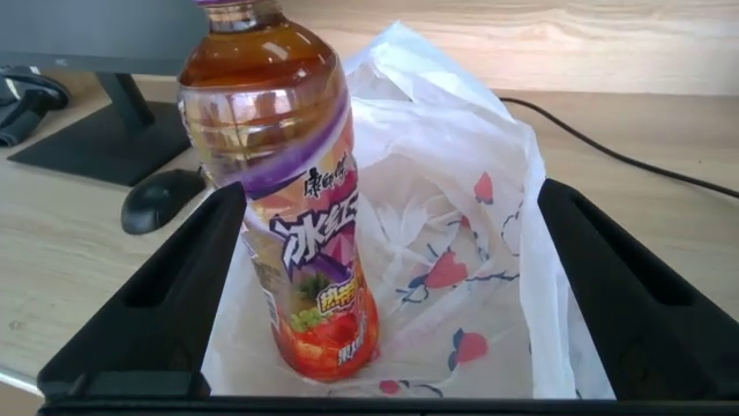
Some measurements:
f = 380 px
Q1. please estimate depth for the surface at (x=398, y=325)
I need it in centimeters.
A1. 24.7 cm

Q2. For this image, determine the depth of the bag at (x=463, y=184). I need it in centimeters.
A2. 30.8 cm

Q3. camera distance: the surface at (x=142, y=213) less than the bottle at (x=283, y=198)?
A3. no

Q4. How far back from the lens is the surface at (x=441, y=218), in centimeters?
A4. 31.2 cm

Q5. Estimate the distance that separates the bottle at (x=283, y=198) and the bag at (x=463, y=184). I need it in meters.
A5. 0.205 m

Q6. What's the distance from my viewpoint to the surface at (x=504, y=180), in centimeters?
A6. 27.6 cm

